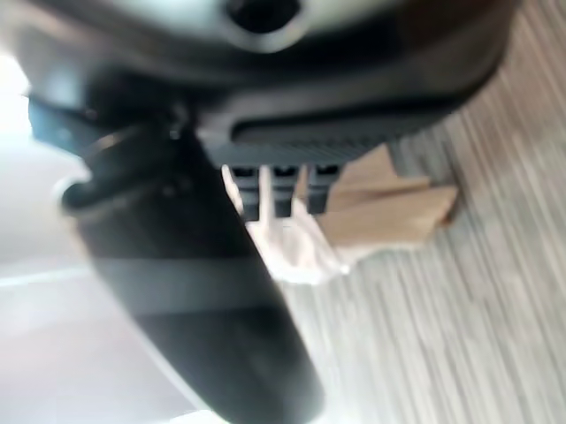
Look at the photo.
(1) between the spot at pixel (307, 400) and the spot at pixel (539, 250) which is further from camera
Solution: spot at pixel (539, 250)
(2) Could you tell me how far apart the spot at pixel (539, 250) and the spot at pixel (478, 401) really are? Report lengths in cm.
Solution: 42.5
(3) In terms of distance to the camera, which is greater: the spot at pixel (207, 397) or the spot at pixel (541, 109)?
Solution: spot at pixel (541, 109)
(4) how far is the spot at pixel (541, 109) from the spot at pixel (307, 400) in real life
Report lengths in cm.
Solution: 86.8
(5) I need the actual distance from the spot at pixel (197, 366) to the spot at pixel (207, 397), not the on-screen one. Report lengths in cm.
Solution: 0.9
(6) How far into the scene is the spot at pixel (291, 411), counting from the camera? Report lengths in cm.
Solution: 7.0
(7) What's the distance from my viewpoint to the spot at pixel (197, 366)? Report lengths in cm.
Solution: 6.3
